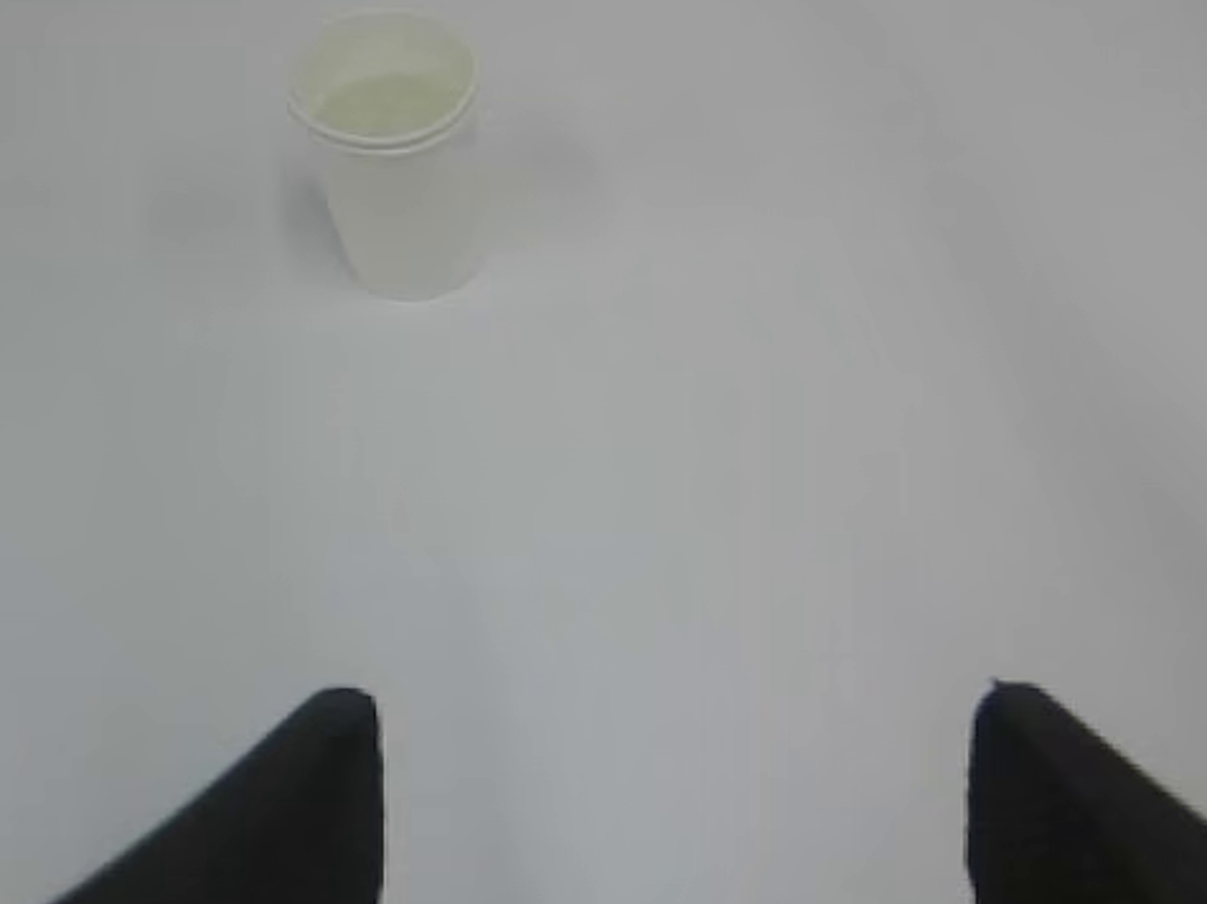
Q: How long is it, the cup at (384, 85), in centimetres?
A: About 10.3 cm.
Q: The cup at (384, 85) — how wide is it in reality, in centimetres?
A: About 5.6 cm.
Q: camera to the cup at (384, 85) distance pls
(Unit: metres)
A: About 0.460 m.
